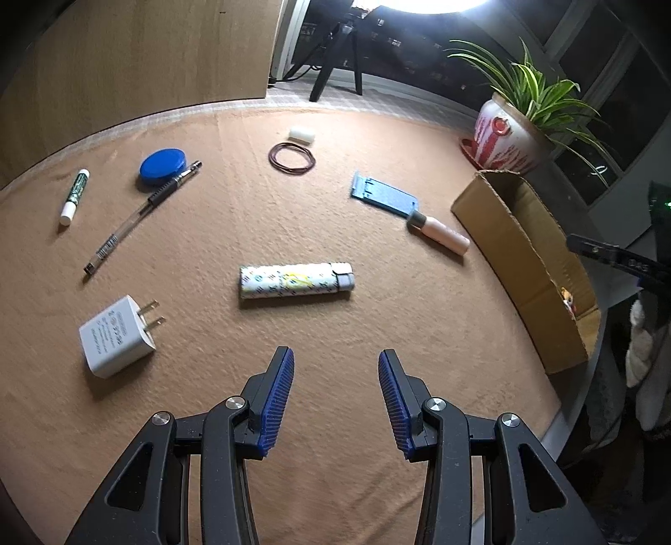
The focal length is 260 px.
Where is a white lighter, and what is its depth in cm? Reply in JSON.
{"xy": [266, 281], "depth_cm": 16.7}
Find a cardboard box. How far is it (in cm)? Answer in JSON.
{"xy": [520, 239], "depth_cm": 21.8}
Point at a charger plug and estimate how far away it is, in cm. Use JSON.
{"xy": [124, 341], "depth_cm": 10.9}
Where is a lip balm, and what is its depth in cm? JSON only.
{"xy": [430, 226], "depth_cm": 24.0}
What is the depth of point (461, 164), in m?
0.378
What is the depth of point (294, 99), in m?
0.334
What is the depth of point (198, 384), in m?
0.134
